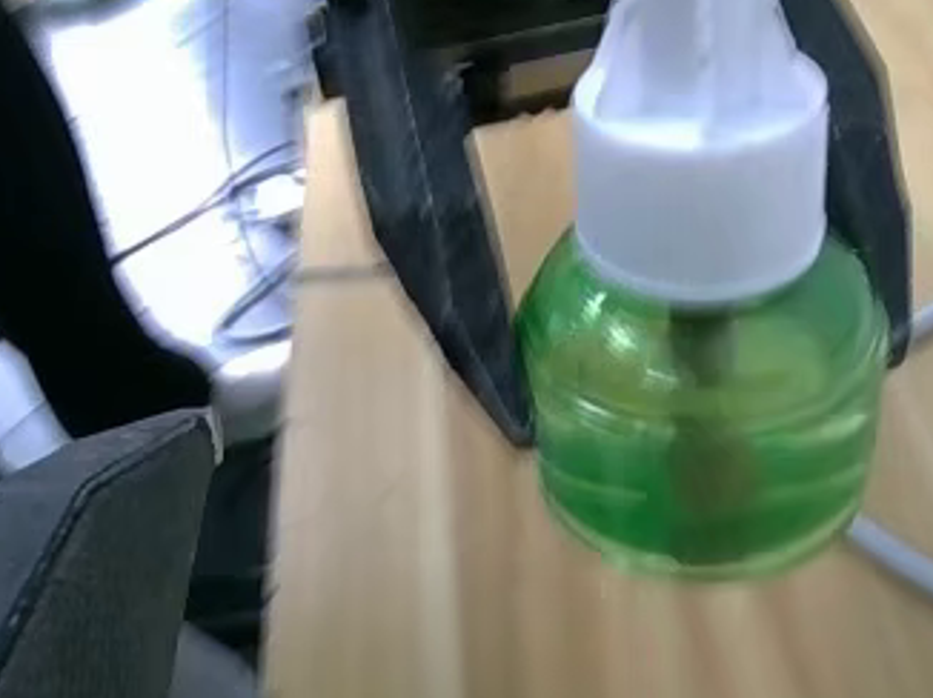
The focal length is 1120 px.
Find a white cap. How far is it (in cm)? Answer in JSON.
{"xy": [696, 101], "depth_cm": 9.9}
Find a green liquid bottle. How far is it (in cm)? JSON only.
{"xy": [702, 336], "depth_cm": 11.3}
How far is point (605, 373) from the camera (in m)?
0.117
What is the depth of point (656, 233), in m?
0.106
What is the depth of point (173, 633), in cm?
9.1
